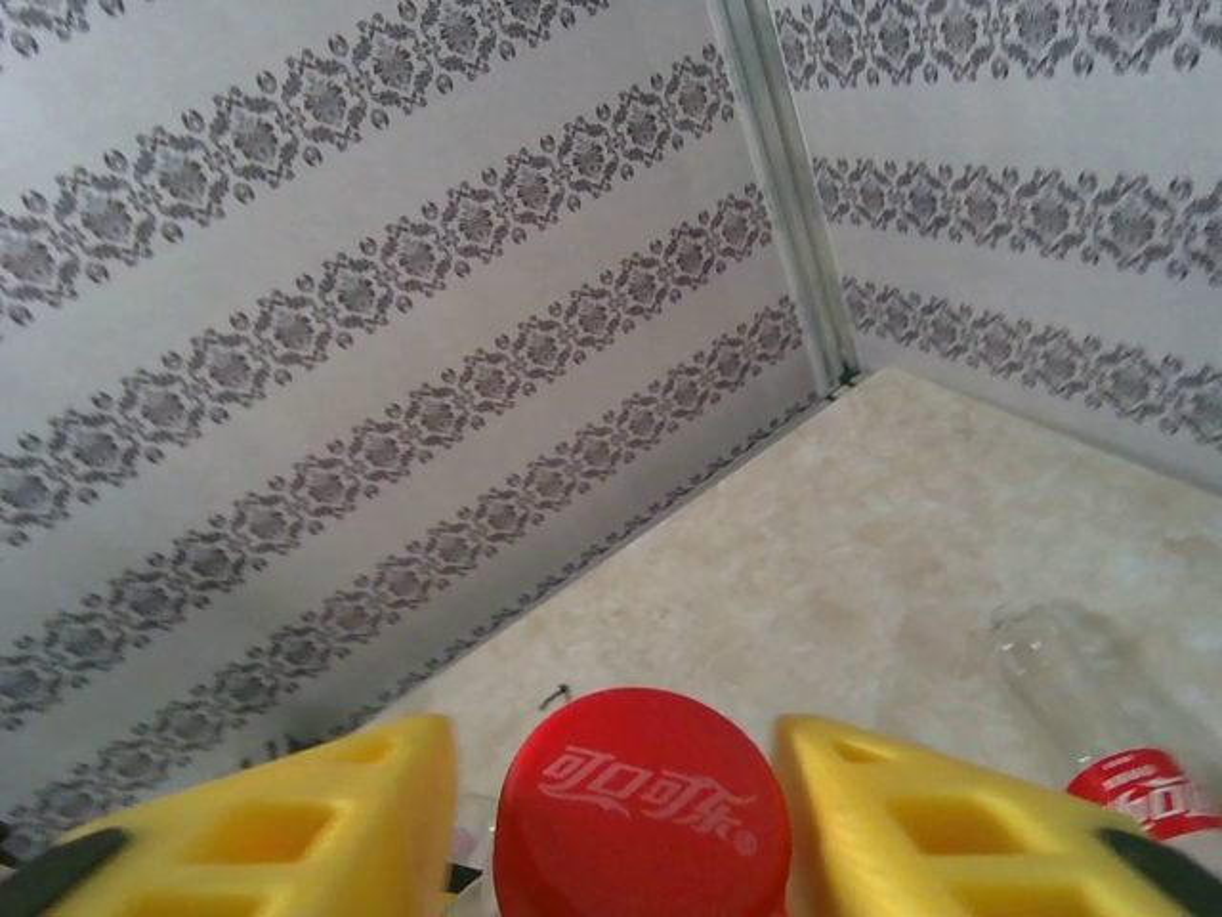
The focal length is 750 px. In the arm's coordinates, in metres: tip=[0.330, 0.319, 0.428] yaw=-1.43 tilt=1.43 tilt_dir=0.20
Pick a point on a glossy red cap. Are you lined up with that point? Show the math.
Glossy red cap: pixel (640, 799)
Going straight down, the gripper lands at: (616, 750)
Gap right in the image ≈ 0.006 m
Gap up in the image ≈ -0.012 m
Image right, in the arm's axes = (cos(yaw), sin(yaw)) = (cos(-1.43), sin(-1.43)) = (0.140, -0.990)
Image up, in the arm's axes = (-sin(yaw), cos(yaw)) = (0.990, 0.140)
Move = gap right × image right + gap up × image up = 0.006 × (0.140, -0.990) + (-0.012) × (0.990, 0.140) = (-0.011, -0.008) m
New position = tip + move = (0.330, 0.319) + (-0.011, -0.008) = (0.319, 0.311) m
Length of the move = √((-0.011)² + (-0.008)²) = 0.014 m
Lined up (within 0.02 m)? 0.014 < 0.02, so yes
